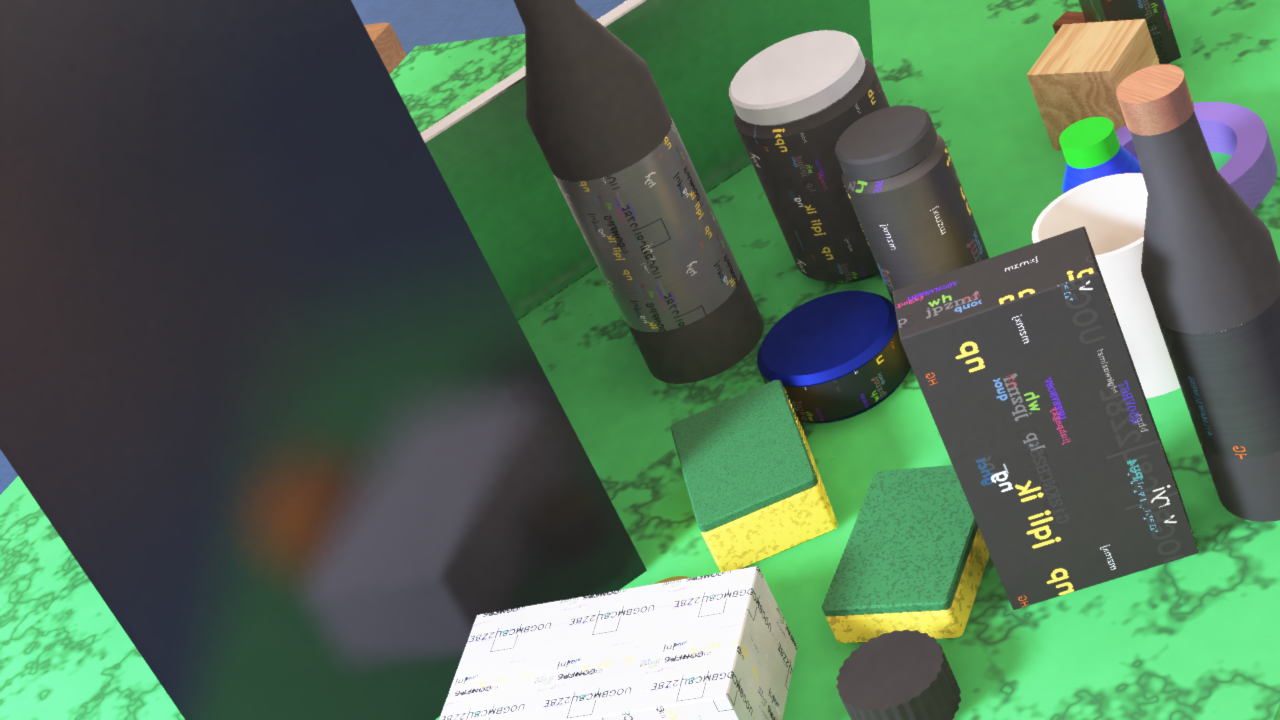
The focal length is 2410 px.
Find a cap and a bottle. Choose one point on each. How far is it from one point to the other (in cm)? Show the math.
Cap: at (899, 679), depth ≈ 112.0 cm
Bottle: at (1210, 292), depth ≈ 107.3 cm
Offset in the image plane ≈ 22.3 cm
Depth offset = 112.0 - 107.3 = 4.7 cm
Total distance = √(offset in the image plane² + depth offset²) = √(22.3² + 4.7²) = 22.8 cm
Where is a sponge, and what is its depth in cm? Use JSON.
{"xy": [908, 559], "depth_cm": 118.9}
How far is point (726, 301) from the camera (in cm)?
142.5
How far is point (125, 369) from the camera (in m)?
1.13
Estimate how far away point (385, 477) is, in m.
1.22
